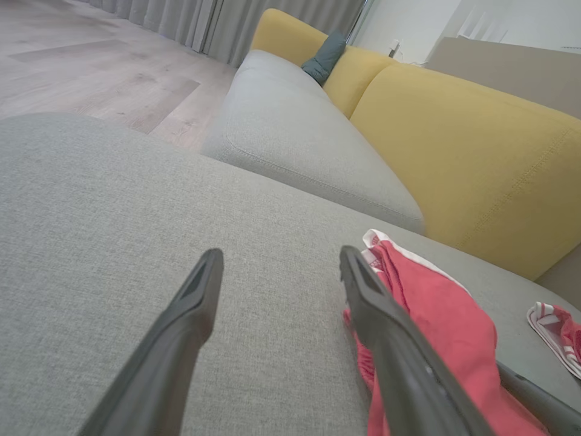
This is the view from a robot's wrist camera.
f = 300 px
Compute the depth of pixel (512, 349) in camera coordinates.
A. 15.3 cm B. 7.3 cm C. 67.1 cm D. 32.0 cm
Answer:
D
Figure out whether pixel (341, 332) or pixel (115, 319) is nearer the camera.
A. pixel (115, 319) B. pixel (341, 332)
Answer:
A
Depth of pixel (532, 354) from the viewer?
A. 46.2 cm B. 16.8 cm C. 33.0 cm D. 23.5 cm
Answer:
C
